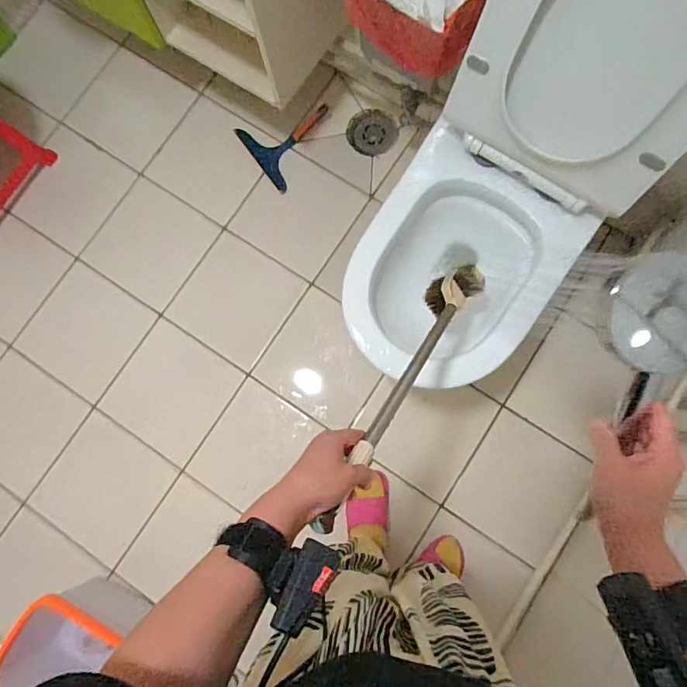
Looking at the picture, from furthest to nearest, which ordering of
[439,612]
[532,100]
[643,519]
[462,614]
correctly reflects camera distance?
[532,100], [462,614], [439,612], [643,519]

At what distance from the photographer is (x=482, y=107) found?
78.6cm

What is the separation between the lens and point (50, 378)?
124.6 centimetres

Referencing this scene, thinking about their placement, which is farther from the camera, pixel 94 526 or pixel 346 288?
pixel 94 526

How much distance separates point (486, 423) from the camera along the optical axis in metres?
1.193

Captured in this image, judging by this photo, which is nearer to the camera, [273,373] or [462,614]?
[462,614]

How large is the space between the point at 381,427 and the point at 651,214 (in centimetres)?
94.1

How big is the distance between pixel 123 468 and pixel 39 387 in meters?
0.315

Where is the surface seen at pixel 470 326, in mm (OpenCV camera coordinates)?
(258, -35, 939)

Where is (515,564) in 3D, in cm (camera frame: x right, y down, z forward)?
(42.1, 54.3, 113.2)

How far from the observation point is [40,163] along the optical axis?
1.298 m

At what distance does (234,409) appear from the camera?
1237 mm

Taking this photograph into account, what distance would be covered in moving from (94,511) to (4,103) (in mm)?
1160

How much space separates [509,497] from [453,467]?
152mm

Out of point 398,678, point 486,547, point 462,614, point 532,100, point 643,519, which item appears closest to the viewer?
point 398,678

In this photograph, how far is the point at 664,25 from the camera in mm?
584

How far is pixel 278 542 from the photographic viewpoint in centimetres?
37.3

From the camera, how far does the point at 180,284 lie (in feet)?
4.288

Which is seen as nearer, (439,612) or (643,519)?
(643,519)

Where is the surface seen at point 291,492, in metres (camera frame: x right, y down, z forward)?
(-0.046, 0.131, 0.406)

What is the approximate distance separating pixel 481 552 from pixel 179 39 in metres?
1.458

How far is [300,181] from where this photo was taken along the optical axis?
1309 mm

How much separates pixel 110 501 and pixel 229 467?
340 millimetres
